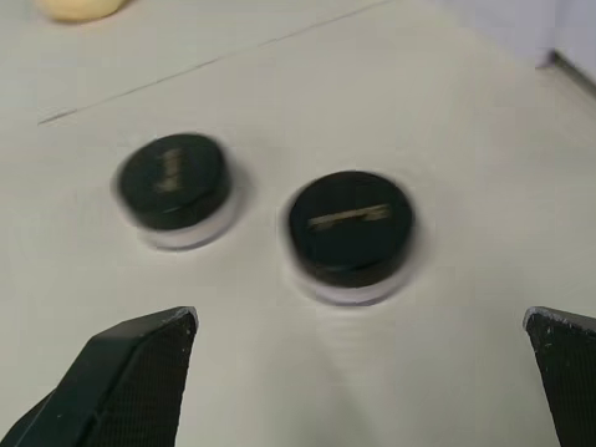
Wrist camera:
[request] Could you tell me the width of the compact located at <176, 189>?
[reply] 0.048m
